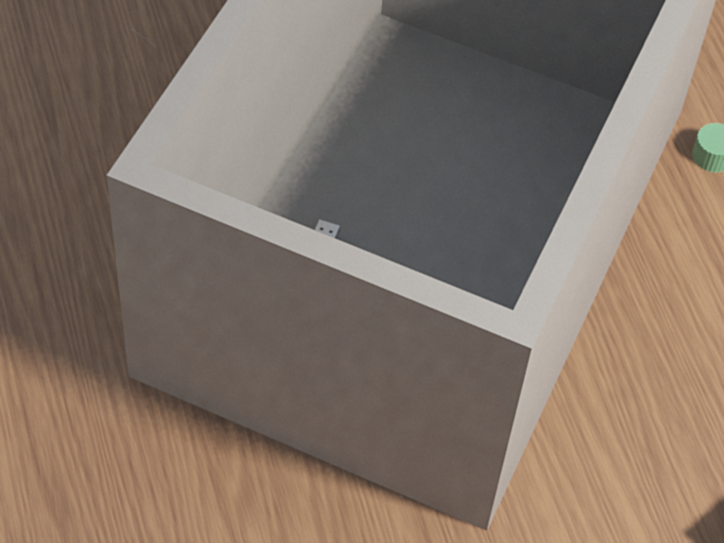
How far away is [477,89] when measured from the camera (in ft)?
3.40

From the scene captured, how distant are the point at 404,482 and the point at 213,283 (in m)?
0.15

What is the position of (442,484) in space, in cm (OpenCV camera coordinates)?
(3.9, 10.3, 86.0)

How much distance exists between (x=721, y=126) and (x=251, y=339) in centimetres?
33.3

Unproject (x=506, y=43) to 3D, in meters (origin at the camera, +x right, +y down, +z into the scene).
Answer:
(0.084, -0.132, 1.036)

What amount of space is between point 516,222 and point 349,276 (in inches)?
9.67

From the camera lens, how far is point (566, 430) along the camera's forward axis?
912mm

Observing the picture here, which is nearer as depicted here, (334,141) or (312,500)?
(312,500)

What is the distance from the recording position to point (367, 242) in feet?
3.18

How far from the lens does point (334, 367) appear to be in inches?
32.27

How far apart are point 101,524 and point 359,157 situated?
0.860 ft

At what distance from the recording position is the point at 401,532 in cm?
87.5

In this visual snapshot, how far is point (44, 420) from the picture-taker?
0.90m

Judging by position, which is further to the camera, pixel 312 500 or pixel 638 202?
pixel 638 202

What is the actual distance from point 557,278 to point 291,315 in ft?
0.40

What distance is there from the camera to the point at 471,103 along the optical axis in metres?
1.03

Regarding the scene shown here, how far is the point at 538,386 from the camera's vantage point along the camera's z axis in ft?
2.75

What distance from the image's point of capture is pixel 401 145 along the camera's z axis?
1008 millimetres

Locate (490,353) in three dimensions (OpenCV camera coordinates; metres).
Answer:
(0.055, 0.035, 0.754)

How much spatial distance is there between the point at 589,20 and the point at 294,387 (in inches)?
11.40
